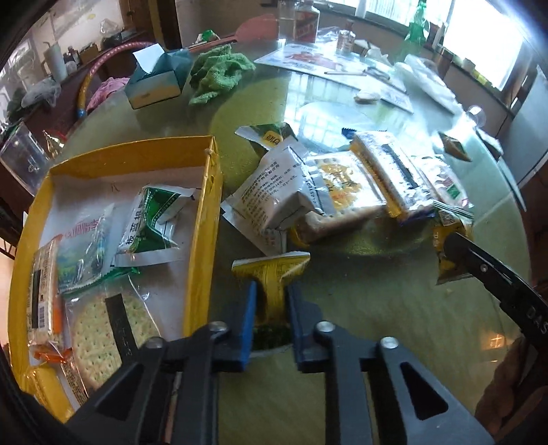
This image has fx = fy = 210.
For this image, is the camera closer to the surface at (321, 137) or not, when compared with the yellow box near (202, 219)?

No.

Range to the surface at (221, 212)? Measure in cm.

The camera is 16.8 cm from the surface at (221, 212).

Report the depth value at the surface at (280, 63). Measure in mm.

313 mm, roughly.

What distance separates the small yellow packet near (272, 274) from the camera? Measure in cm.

Close to 12.2 cm.

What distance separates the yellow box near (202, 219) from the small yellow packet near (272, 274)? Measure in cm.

It's about 5.2 cm.

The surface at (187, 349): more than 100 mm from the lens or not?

No.

